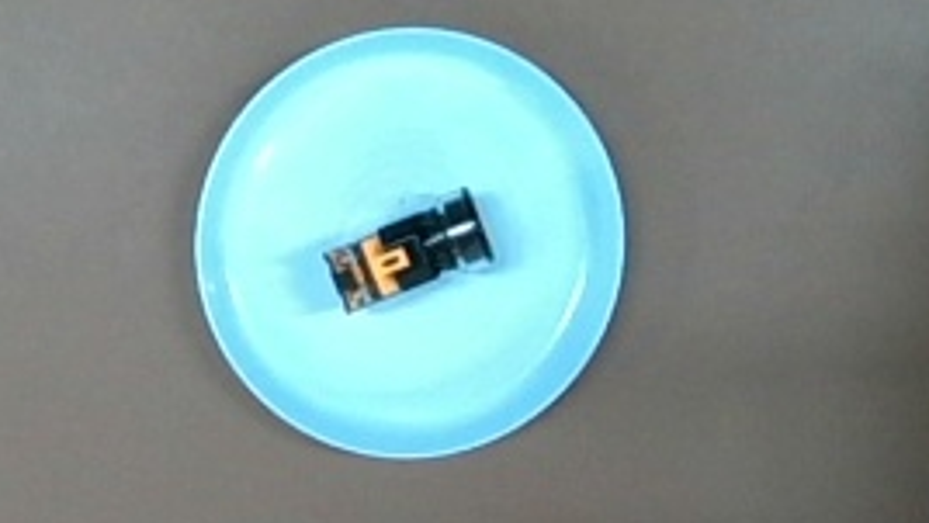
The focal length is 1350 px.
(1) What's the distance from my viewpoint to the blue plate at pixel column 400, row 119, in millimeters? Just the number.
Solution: 587
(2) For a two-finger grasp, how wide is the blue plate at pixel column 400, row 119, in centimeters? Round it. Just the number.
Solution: 19
